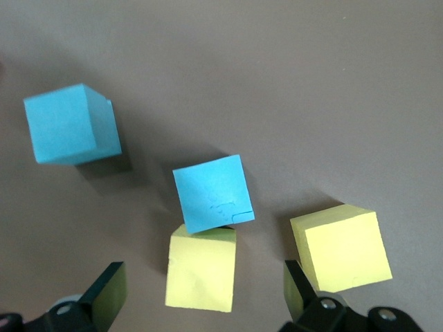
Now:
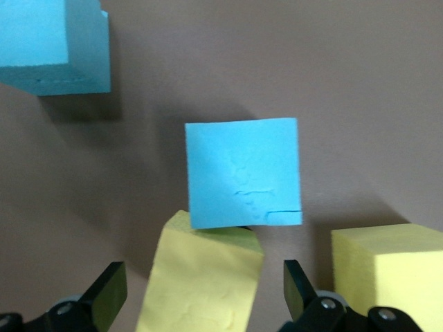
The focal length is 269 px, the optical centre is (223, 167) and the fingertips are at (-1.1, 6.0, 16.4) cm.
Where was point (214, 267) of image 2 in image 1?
[206, 256]
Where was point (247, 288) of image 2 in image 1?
[230, 267]
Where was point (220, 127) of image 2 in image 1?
[194, 169]
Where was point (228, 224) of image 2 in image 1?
[209, 227]
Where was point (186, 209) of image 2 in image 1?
[183, 222]
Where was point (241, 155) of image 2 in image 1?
[210, 183]
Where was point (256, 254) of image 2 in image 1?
[232, 244]
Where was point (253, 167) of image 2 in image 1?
[218, 189]
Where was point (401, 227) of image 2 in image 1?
[335, 208]
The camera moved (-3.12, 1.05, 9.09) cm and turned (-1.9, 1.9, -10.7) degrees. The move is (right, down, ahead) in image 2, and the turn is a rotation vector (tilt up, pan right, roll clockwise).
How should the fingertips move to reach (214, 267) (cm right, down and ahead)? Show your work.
Match in image 1: (206, 256)
Lens distortion: small
With the camera's turn undone = (206, 256) rotated by (1.9, -1.9, 10.7) degrees = (182, 241)
Parallax in x = 182 - 214 = -32 px
Pixels from centre = 182 - 223 = -41 px
Depth = (focal length * move right - pixels from centre * move ahead) / parallax = (269 * (-3.12) - (-41) * 9.09) / (-32) = (-839.28 - (-372.69)) / (-32) = -466.59 / (-32) = 14.6 cm
Right of the camera = (x - centre x) * depth / focal length = (214 - 223) * 14.6 / 269 = -0.5 cm
Down from the camera = (y - centre y) * depth / focal length = (267 - 167) * 14.6 / 269 = 5.4 cm
Offset = (right, down, depth) - fingertips = (-0.5, 5.4, 14.6) - (-1.1, 6.0, 16.4) = (0.6, -0.6, -1.8) cm
Would closing now pinch that exact spot? yes
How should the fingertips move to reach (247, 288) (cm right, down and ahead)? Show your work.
Match in image 1: (230, 267)
Lens distortion: small
With the camera's turn undone = (230, 267) rotated by (1.9, -1.9, 10.7) degrees = (203, 256)
Parallax in x = 203 - 247 = -44 px
Pixels from centre = 203 - 223 = -20 px
Depth = (focal length * move right - pixels from centre * move ahead) / parallax = (269 * (-3.12) - (-20) * 9.09) / (-44) = (-839.28 - (-181.8)) / (-44) = -657.48 / (-44) = 14.9 cm
Right of the camera = (x - centre x) * depth / focal length = (247 - 223) * 14.9 / 269 = 1.3 cm
Down from the camera = (y - centre y) * depth / focal length = (288 - 167) * 14.9 / 269 = 6.7 cm
Offset = (right, down, depth) - fingertips = (1.3, 6.7, 14.9) - (-1.1, 6.0, 16.4) = (2.4, 0.7, -1.5) cm
Would closing now pinch that exact spot? maybe
